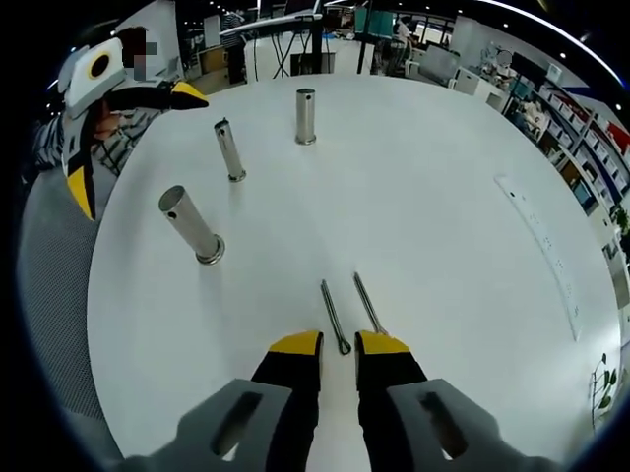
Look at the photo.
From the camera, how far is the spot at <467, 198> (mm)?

around 197 millimeters

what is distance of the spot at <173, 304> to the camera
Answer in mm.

around 123 millimeters

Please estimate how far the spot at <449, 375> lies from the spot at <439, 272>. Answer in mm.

around 82 millimeters

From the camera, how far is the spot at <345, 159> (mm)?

around 211 millimeters

